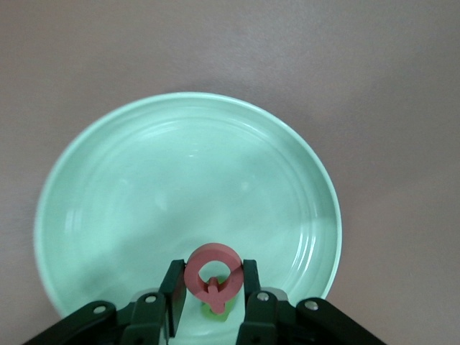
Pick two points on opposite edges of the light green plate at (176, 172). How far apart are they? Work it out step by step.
Physical size ≈ 18.6 cm
Opposite edges: (38, 208), (335, 194)
Size in the image = √((335 − 38)² + (208 − 194)²) = 297 px
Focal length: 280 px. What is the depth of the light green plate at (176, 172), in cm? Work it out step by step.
Distance = focal length × physical size ÷ size in the image = 280 × 18.6 ÷ 297 = 17.5 cm
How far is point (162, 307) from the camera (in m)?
0.11
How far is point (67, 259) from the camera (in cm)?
18.8
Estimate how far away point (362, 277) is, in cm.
22.4
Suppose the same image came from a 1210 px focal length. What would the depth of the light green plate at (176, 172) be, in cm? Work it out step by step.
Distance = focal length × physical size ÷ size in the image = 1210 × 18.6 ÷ 297 = 75.8 cm
